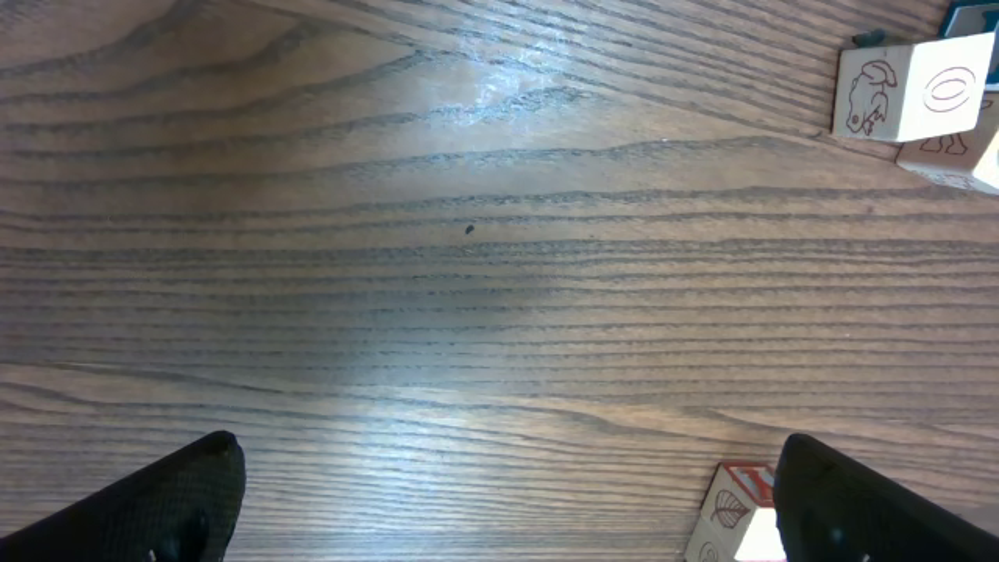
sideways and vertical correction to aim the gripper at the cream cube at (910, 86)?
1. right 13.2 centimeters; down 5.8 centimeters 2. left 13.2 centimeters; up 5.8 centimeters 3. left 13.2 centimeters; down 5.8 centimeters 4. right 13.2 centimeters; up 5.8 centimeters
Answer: 4
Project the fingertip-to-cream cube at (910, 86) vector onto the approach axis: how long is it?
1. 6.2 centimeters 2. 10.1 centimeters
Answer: 2
